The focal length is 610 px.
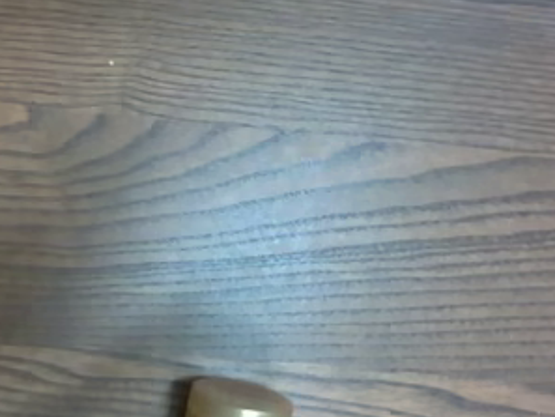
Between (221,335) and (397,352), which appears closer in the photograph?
(221,335)

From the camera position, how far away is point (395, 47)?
1.129 feet

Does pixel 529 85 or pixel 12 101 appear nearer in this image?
pixel 12 101

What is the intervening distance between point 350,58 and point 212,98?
0.251 ft

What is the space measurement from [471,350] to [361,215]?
9.0 centimetres

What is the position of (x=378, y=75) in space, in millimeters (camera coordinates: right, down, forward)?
(50, -69, 340)

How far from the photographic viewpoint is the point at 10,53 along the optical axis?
296mm

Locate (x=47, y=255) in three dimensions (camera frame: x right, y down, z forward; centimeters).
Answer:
(-11.5, 2.3, 28.9)

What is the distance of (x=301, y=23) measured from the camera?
1.095ft

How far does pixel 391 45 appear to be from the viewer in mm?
344

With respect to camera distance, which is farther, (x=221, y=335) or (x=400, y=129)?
(x=400, y=129)

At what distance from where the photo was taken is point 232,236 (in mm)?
312

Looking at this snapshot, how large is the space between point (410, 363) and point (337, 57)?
6.44 inches

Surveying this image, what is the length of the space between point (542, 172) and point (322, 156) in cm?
11.9

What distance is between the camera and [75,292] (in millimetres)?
290

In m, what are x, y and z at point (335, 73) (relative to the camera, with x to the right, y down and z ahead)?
(0.028, -0.070, 0.335)

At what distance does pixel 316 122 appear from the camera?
329 mm

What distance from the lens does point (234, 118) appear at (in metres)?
0.319

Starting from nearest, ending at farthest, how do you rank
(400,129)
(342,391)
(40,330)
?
(40,330) → (342,391) → (400,129)

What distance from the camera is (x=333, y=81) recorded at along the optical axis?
334 millimetres

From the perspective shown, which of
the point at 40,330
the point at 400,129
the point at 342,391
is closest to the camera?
the point at 40,330

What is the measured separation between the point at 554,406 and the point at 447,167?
0.136 m

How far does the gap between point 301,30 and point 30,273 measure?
0.189 metres
